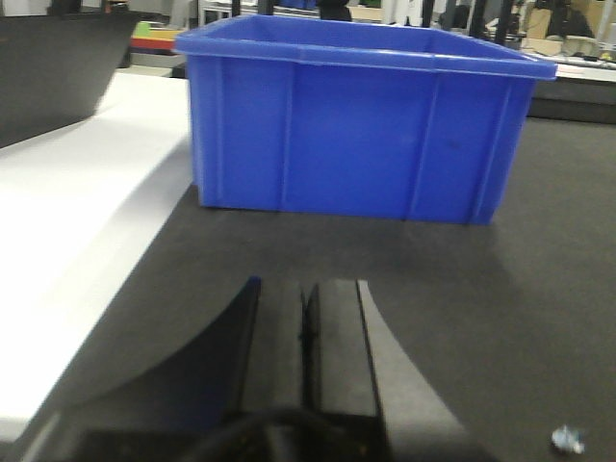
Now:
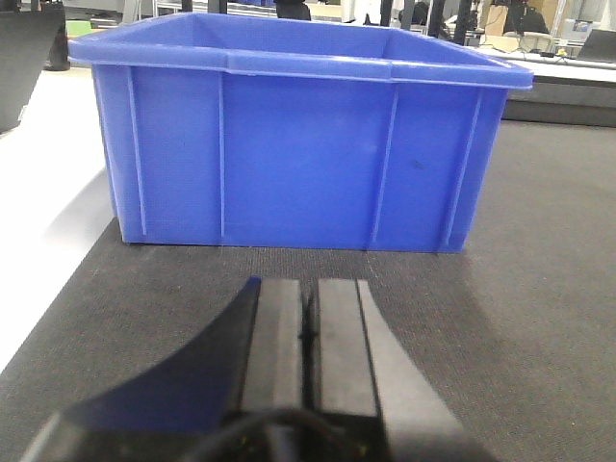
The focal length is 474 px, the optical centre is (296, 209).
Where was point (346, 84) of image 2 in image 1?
[394, 74]
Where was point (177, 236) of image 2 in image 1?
[246, 201]
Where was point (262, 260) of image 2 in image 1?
[316, 223]
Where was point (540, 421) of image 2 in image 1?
[549, 345]
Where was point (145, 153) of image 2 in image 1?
[225, 130]
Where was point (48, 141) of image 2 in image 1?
[123, 127]
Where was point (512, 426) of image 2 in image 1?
[525, 347]
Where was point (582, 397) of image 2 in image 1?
[587, 332]
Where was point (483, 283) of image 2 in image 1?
[508, 249]
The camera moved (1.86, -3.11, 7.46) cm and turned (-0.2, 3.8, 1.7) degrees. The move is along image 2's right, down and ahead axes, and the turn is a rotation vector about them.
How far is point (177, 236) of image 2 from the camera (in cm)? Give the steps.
Match in image 1: (246, 201)
Lens distortion: small
Without the rotation = (246, 201) rotated by (0.2, -3.8, -1.7) degrees = (214, 201)
Shift in x = 214 - 177 = 37 px
Pixels from centre = 214 - 296 = -82 px
Depth = (focal length · move right - pixels from centre · move ahead) / shift = (474 · 1.86 - (-82) · 7.46) / 37 = (881.64 - (-611.72)) / 37 = 1493.36 / 37 = 40.4 cm
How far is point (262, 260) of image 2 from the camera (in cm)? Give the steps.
Match in image 1: (316, 223)
Lens distortion: small
Without the rotation = (316, 223) rotated by (0.2, -3.8, -1.7) degrees = (285, 221)
Shift in y = 221 - 260 = -39 px
Pixels from centre = 221 - 209 = 12 px
Depth = (focal length · move down - pixels from centre · move ahead) / shift = (474 · (-3.11) - 12 · 7.46) / (-39) = (-1474.14 - 89.52) / (-39) = -1563.66 / (-39) = 40.1 cm
